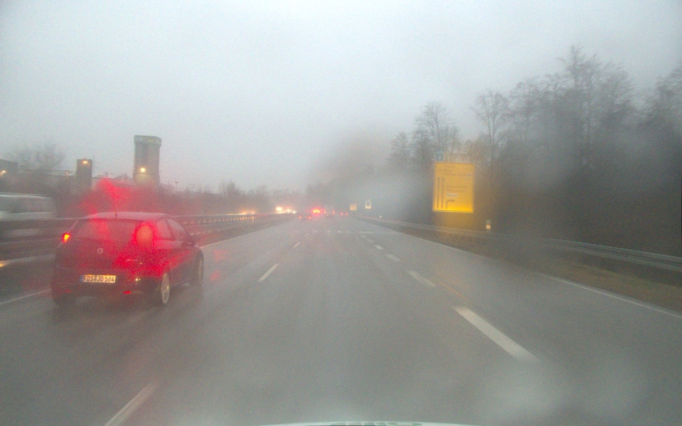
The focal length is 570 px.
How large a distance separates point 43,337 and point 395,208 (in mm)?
36669

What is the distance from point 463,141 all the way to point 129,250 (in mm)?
37150

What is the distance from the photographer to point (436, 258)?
42498mm

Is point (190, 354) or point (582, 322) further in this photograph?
point (582, 322)

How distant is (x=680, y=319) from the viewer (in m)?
8.90

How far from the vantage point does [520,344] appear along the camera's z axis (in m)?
6.78

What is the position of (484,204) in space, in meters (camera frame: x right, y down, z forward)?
(10.14, -0.35, 42.29)

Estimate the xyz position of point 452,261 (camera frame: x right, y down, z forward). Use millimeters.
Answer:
(7787, 3667, 42401)

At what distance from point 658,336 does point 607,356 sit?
1.71 metres

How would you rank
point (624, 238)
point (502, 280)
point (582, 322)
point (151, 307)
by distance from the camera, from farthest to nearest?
point (502, 280) → point (624, 238) → point (582, 322) → point (151, 307)

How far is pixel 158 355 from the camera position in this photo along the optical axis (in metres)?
6.13

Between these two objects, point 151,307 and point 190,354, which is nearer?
point 190,354

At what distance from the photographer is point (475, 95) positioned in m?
41.7

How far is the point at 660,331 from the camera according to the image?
7685mm

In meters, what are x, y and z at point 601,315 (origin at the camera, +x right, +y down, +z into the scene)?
(3.96, 1.56, 8.89)

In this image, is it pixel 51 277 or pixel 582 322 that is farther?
pixel 582 322

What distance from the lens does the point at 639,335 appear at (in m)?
7.42

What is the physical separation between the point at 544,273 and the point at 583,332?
314 inches

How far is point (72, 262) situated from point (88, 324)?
0.75 meters

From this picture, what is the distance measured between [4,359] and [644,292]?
11.5 m

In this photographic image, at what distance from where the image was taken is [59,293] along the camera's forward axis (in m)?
6.98

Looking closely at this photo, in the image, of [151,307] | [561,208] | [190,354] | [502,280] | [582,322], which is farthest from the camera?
[502,280]

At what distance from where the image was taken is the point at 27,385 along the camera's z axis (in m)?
5.02
